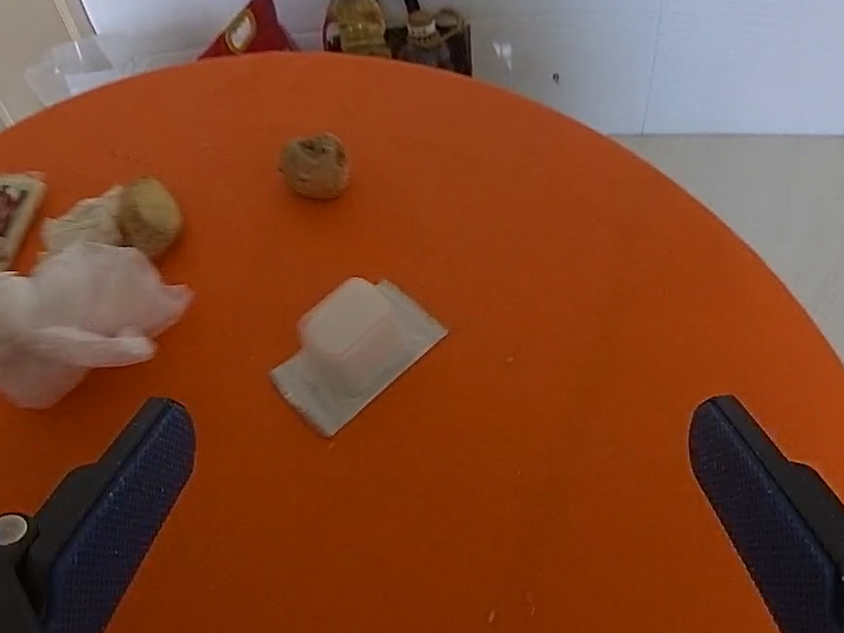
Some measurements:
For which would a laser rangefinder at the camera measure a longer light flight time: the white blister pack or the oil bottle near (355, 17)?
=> the oil bottle
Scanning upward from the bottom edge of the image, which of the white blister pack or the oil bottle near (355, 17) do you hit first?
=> the white blister pack
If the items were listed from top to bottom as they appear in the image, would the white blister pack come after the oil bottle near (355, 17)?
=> yes
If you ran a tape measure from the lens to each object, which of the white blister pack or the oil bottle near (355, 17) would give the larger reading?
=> the oil bottle
